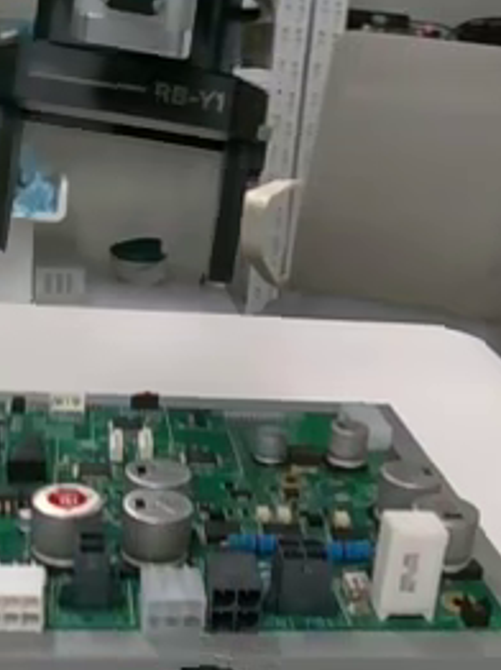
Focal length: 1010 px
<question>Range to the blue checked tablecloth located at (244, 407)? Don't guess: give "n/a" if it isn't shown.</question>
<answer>n/a</answer>
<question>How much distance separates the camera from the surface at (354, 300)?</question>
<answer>2040 mm</answer>
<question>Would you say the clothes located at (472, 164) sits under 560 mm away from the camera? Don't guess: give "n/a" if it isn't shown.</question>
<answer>n/a</answer>
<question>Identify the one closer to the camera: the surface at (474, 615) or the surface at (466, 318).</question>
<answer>the surface at (474, 615)</answer>
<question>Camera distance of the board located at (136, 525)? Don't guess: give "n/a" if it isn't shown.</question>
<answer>249 mm</answer>
